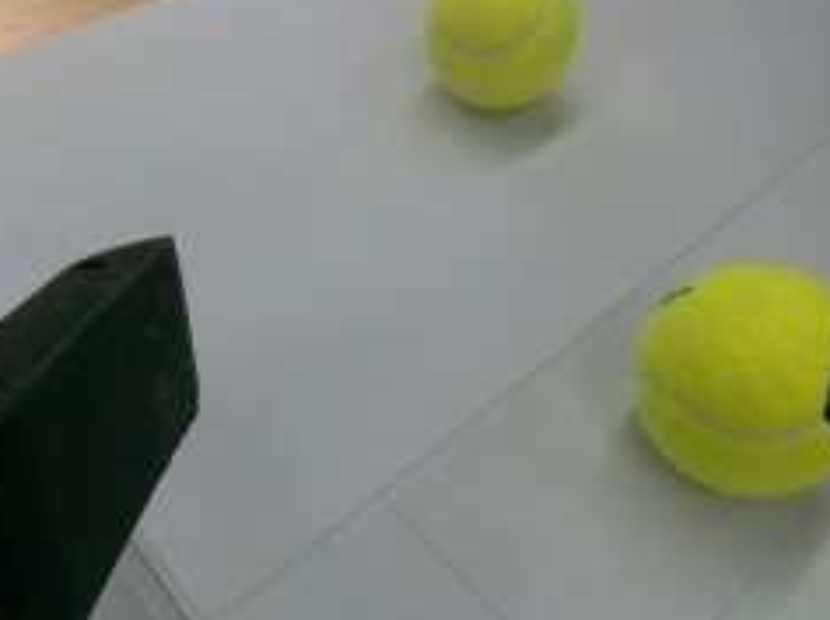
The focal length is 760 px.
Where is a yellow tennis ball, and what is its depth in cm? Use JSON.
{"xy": [499, 15], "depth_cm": 30.0}
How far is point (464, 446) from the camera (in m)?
0.24
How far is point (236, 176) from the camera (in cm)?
30.9
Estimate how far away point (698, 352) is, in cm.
19.6
